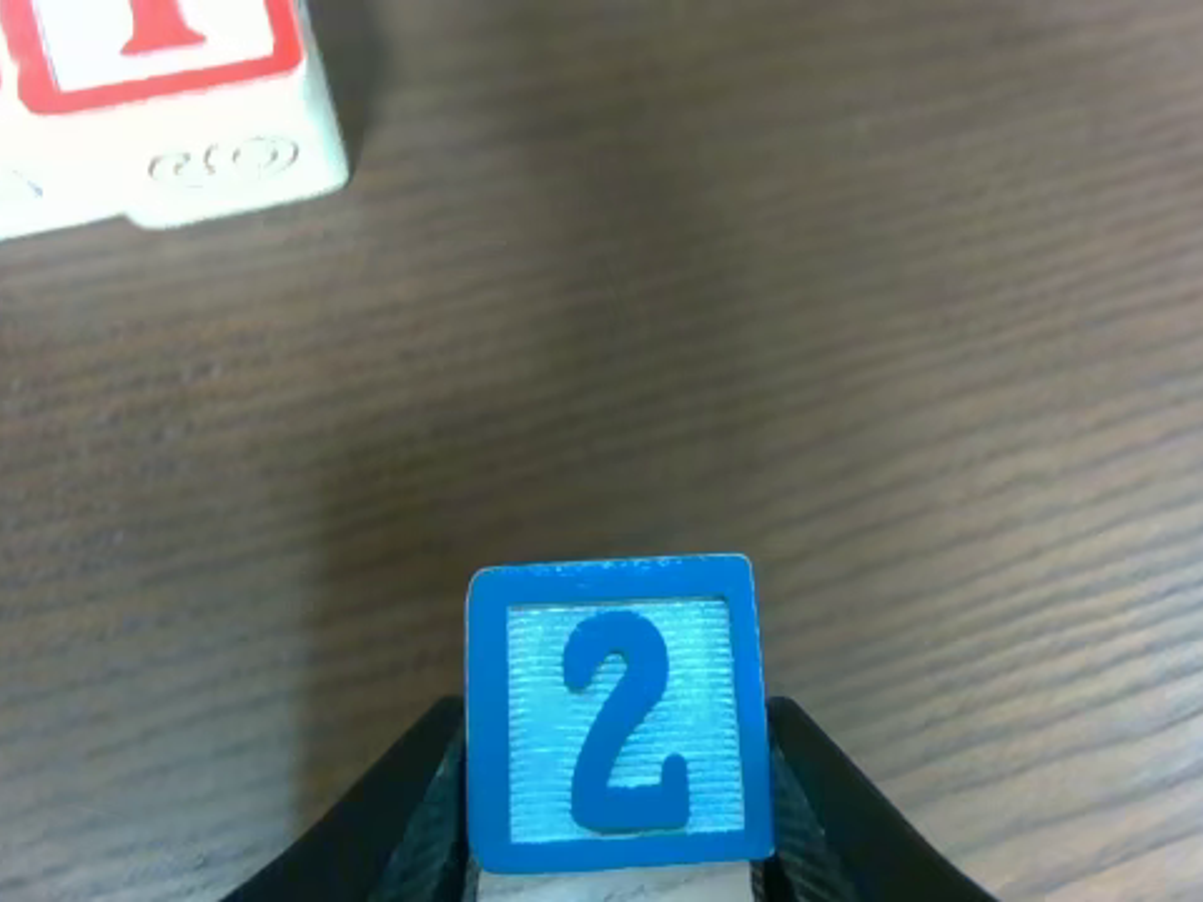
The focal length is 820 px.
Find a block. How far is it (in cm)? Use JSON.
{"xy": [617, 752], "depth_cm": 8.0}
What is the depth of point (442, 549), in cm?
11.5
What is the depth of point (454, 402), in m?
0.117
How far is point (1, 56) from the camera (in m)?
0.083
